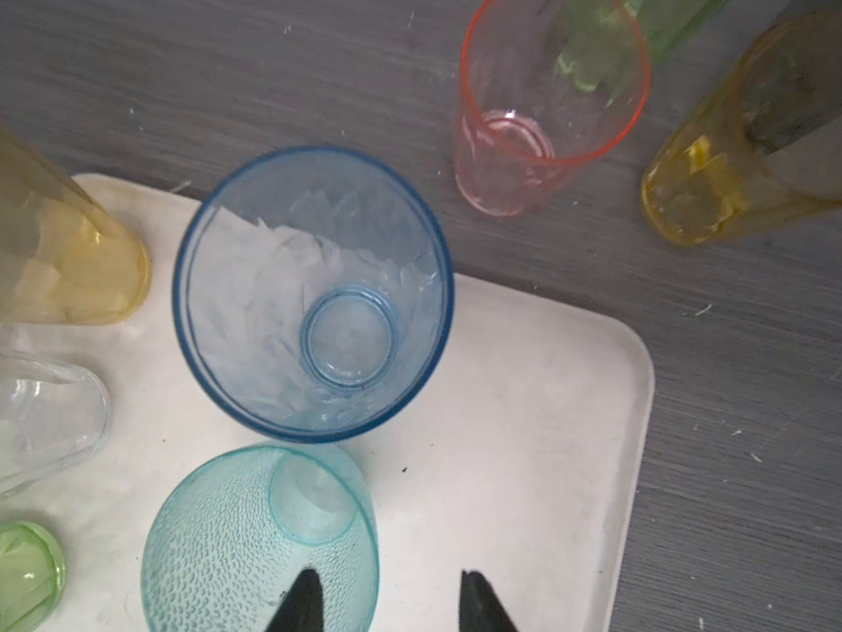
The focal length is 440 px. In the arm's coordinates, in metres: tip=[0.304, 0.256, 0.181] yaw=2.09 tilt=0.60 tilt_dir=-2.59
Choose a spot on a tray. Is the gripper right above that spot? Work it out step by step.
Tray: at (500, 470)
Spot straight below the gripper: (411, 472)
Gap right in the image ≈ 0.054 m
Gap up in the image ≈ 0.001 m
Image right, in the arm's axes = (cos(yaw), sin(yaw)) = (cos(2.09), sin(2.09)) = (-0.496, 0.868)
Image up, in the arm's axes = (-sin(yaw), cos(yaw)) = (-0.868, -0.496)
Move = gap right * image right + gap up * image up = 0.054 * (-0.496, 0.868) + 0.001 * (-0.868, -0.496) = (-0.028, 0.046) m
New position = tip + move = (0.304, 0.256) + (-0.028, 0.046) = (0.276, 0.302) m
Length of the move = sqrt((-0.028)^2 + 0.046^2) = 0.054 m
Lined up (within 0.02 m)? 0.054 >= 0.02, so no
